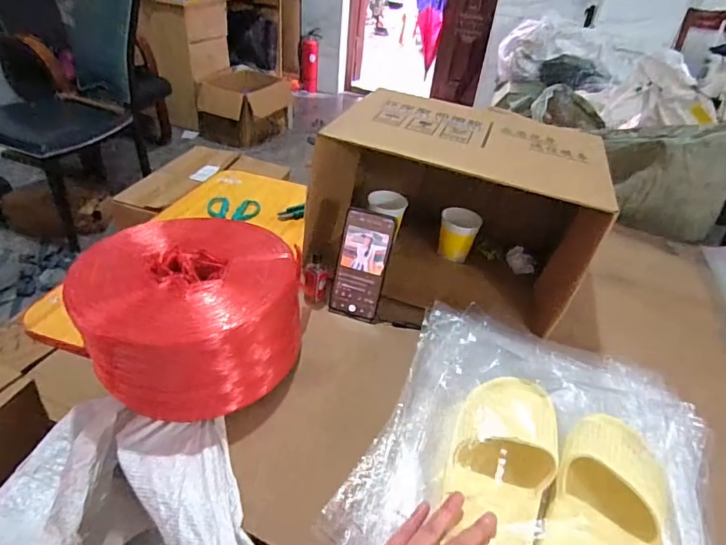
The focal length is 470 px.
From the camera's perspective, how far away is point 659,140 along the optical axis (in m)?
1.06

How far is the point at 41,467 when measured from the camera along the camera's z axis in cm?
58.2

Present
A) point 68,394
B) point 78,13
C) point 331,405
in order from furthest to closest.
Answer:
point 78,13, point 68,394, point 331,405

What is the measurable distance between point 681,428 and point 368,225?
0.49 meters

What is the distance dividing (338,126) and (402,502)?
0.49 m

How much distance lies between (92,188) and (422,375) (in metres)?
1.93

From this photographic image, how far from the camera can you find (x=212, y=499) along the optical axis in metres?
0.47

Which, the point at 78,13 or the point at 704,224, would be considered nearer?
the point at 704,224

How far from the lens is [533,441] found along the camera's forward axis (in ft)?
1.58

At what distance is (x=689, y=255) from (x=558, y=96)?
68.2 cm

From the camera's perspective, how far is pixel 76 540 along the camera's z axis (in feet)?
1.63

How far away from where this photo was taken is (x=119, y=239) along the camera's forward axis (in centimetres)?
62.6

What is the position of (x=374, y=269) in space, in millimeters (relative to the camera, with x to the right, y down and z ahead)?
(18, -4, 706)

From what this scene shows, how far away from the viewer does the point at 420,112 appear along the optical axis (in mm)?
788

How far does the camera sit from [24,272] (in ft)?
5.94

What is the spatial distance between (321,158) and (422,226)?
0.32m

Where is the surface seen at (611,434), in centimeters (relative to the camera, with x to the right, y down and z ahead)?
(29.0, 18.9, 54.5)

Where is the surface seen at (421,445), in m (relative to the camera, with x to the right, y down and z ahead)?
(0.066, 0.194, 0.525)

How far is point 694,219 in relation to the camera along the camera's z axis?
3.763ft

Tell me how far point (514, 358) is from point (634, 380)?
0.579 feet

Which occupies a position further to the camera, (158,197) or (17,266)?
(17,266)

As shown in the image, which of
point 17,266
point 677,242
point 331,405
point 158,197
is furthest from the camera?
point 17,266

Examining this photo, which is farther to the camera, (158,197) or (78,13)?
(78,13)
